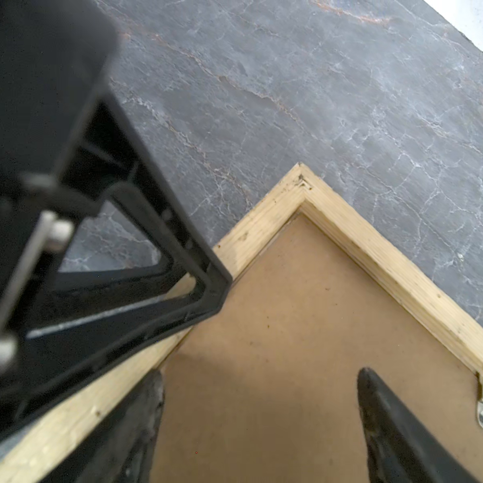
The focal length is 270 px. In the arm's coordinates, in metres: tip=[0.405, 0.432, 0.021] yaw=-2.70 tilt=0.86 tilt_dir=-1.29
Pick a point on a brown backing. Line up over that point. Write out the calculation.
Brown backing: at (261, 418)
Going straight down, the gripper lands at: (248, 382)
Error right in the picture ~ 0.005 m
Error up in the picture ~ -0.012 m
Picture right, in the arm's axes = (cos(yaw), sin(yaw)) = (cos(-2.70), sin(-2.70)) = (-0.904, -0.427)
Picture up, in the arm's axes = (-sin(yaw), cos(yaw)) = (0.427, -0.904)
Move = error right * picture right + error up * picture up = 0.005 * (-0.904, -0.427) + (-0.012) * (0.427, -0.904) = (-0.010, 0.009) m
Target = tip + move = (0.405, 0.432) + (-0.010, 0.009) = (0.395, 0.441) m
Distance to move = sqrt((-0.010)**2 + 0.009**2) = 0.013 m
Lined up to begin with (within 0.02 m)? 0.013 < 0.02, so yes
